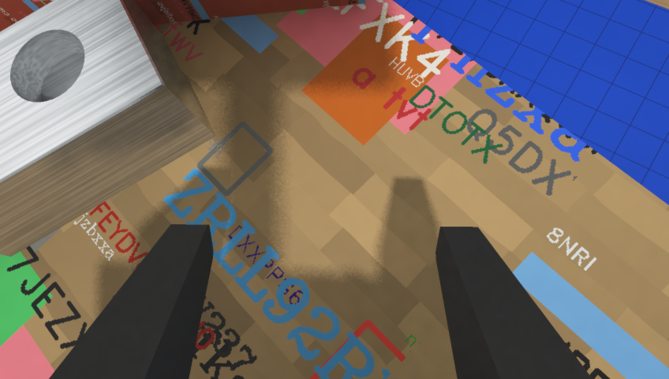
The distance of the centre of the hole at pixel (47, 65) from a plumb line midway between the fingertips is 9 cm.
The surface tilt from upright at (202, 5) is 0°.
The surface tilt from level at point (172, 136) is 90°.
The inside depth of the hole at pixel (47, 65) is 1 cm.
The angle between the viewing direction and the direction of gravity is 19°.
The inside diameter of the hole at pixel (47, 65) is 2 cm.
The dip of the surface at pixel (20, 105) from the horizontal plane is 0°.
